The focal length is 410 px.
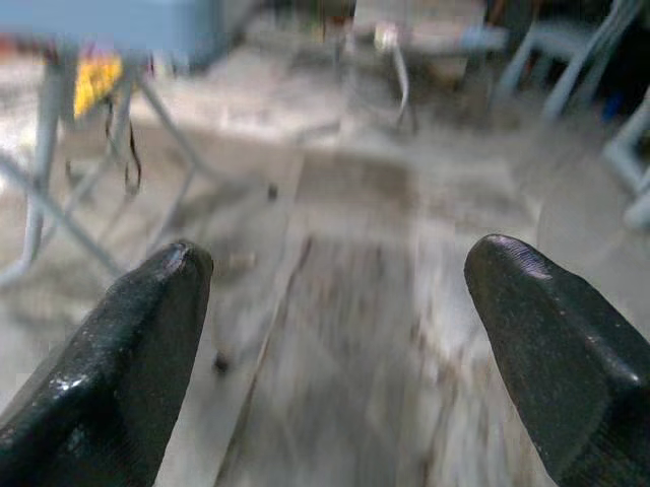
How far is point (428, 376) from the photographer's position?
87.9 centimetres

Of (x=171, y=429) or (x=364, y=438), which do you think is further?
(x=364, y=438)

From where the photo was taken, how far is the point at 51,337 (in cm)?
84.9

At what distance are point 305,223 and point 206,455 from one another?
617 mm

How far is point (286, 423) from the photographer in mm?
793

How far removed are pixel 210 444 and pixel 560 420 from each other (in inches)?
31.99

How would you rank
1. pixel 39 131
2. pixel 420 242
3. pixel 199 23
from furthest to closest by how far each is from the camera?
pixel 420 242, pixel 39 131, pixel 199 23

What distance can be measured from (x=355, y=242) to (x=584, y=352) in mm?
1057

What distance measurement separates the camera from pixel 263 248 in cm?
107.4

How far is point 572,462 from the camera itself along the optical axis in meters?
0.065

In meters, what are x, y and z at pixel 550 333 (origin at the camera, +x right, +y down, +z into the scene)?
(0.039, 0.017, 0.070)

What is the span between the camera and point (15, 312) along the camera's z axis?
0.880m

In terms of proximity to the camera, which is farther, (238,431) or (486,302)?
(238,431)

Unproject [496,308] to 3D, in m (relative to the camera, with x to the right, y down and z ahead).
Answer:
(0.038, 0.016, 0.089)

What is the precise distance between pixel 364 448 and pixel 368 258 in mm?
462

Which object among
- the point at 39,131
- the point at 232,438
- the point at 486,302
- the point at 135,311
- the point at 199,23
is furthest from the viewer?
the point at 232,438

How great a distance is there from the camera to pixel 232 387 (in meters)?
0.824

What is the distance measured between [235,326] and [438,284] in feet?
1.673

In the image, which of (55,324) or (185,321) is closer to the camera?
(185,321)

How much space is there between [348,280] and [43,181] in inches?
26.00

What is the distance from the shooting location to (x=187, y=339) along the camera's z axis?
84 mm

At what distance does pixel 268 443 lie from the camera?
769 mm

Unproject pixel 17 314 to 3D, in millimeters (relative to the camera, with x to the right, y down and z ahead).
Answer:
(-654, 169, 881)
